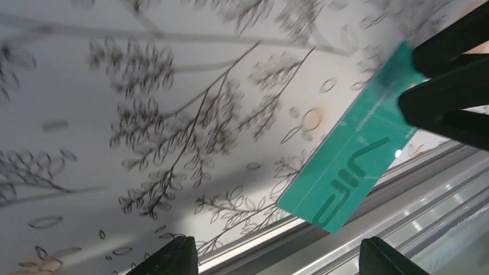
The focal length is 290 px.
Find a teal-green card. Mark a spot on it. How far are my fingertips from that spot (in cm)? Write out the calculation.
Where the fingertips would meet: at (279, 251), depth: about 9.5 cm
Teal-green card: at (348, 164), depth: about 13.2 cm
Forward = object depth - fingertip depth = 13.2 - 9.5 = 3.7 cm
Right of the fingertips: about 3.2 cm
Down from the fingertips: about -2.7 cm
Straight-line distance = sqrt(forward^2 + right^2 + down^2) = sqrt(3.7^2 + 3.2^2 + (-2.7)^2) = 5.6 cm
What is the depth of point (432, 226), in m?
0.223
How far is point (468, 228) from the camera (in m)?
0.280
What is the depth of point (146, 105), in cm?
7.4
